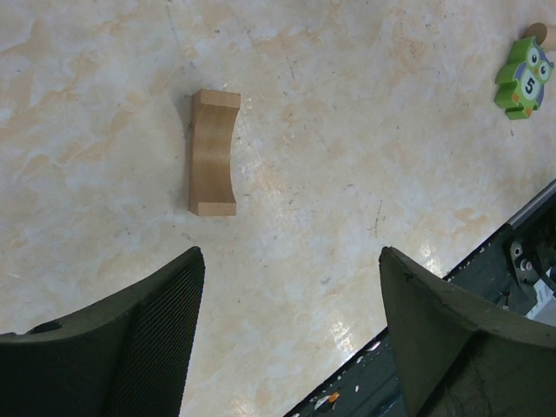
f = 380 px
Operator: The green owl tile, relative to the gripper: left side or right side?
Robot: Right
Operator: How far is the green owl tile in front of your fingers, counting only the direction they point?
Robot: 25.3 centimetres
